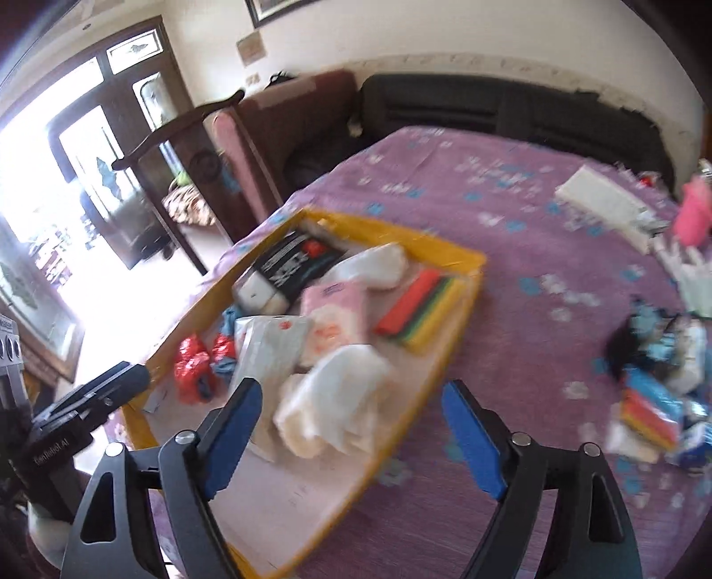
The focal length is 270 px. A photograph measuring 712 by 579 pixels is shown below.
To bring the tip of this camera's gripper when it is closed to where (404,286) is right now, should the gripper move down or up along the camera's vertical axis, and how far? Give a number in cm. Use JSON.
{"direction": "up", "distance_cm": 5.6}

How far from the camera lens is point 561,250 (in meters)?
0.251

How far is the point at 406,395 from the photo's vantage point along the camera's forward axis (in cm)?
19.5

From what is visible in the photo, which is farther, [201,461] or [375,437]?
[375,437]

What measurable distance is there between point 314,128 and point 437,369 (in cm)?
154.4

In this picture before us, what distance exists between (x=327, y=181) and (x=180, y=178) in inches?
92.68

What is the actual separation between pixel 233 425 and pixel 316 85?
1695 millimetres

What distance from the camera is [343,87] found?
4.296ft

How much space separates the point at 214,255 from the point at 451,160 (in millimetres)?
1807

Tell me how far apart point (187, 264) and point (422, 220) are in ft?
6.890

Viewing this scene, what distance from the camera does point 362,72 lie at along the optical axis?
1.310 m

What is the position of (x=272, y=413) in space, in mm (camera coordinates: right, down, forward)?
(-58, 78, 185)

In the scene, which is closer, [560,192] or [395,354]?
[395,354]

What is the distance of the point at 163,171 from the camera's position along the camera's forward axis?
85.11 inches

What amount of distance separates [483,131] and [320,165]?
2.801ft

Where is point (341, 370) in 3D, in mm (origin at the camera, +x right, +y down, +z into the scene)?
(-7, 41, 172)

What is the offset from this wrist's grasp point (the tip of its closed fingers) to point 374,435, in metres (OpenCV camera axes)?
(0.012, 0.041, 0.023)

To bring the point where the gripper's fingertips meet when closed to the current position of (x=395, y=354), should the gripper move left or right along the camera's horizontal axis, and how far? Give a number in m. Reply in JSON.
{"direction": "right", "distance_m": 0.035}

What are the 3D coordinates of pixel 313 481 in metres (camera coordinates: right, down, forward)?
(-0.028, 0.126, 0.168)

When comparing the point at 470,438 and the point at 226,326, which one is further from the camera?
the point at 226,326

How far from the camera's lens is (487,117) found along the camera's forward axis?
100.1 cm

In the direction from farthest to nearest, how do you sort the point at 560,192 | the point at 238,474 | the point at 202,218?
the point at 202,218
the point at 560,192
the point at 238,474

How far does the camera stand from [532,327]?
0.208 meters

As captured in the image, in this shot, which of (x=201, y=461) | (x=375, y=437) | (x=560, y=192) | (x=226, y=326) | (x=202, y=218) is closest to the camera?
(x=201, y=461)

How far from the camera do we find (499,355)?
20.1 cm

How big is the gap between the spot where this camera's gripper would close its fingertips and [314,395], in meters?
0.038

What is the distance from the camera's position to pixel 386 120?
1278 mm
